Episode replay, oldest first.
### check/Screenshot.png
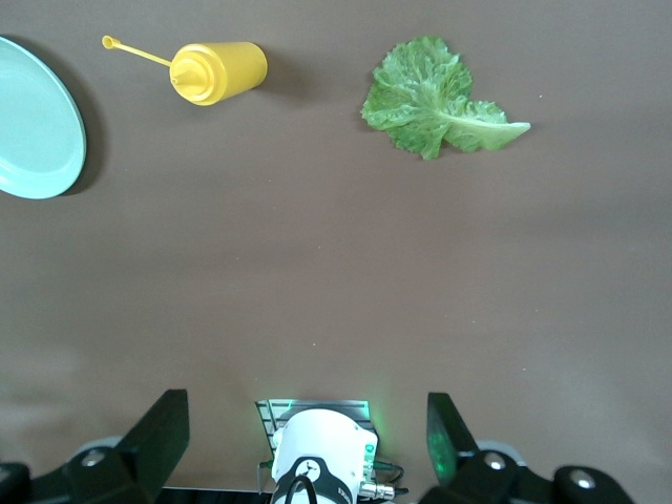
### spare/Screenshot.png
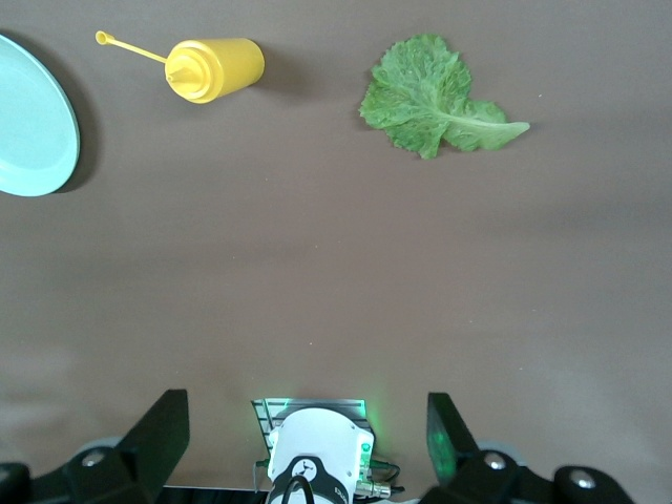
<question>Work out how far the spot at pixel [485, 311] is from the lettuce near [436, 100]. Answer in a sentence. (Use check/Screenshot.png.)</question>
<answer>The spot at pixel [485, 311] and the lettuce near [436, 100] are 30.1 centimeters apart.</answer>
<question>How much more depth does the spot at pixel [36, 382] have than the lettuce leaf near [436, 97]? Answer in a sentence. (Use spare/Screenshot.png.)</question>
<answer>Subtracting the depth of the lettuce leaf near [436, 97] from that of the spot at pixel [36, 382] gives 33.3 centimeters.</answer>
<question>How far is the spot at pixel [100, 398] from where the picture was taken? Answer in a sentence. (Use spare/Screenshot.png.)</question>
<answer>In camera coordinates, the spot at pixel [100, 398] has a depth of 75.6 centimeters.</answer>
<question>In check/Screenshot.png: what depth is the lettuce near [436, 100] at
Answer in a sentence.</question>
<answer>As far as I can tell, the lettuce near [436, 100] is 42.8 centimeters from the camera.</answer>
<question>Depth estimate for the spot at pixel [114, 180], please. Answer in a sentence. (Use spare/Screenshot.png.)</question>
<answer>The z-distance from the camera to the spot at pixel [114, 180] is 53.9 centimeters.</answer>
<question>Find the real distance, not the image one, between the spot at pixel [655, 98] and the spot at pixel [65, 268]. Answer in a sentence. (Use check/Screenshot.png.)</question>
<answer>As the crow flies, the spot at pixel [655, 98] to the spot at pixel [65, 268] is 80.7 centimeters.</answer>
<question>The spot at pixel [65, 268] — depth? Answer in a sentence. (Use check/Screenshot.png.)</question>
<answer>The spot at pixel [65, 268] has a depth from the camera of 62.7 centimeters.</answer>
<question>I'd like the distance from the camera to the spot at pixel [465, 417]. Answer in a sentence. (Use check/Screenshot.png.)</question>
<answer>The depth of the spot at pixel [465, 417] is 67.1 centimeters.</answer>
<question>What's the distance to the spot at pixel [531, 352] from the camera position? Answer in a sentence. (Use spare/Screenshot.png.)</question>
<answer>The estimated depth of the spot at pixel [531, 352] from the camera is 59.4 centimeters.</answer>
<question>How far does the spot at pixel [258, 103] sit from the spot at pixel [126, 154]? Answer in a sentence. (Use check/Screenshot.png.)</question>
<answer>Measured point to point, the spot at pixel [126, 154] and the spot at pixel [258, 103] are 19.6 centimeters apart.</answer>
